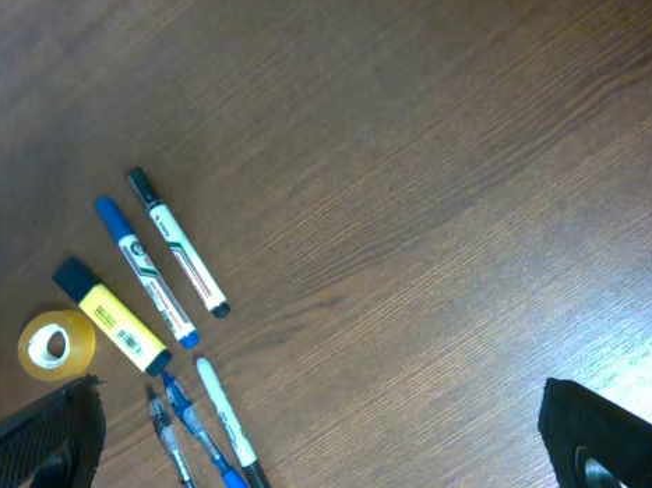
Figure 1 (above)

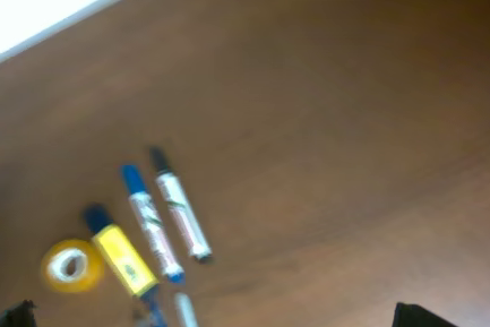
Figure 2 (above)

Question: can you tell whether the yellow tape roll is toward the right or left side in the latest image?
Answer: Left

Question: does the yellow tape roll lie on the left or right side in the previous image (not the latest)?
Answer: Left

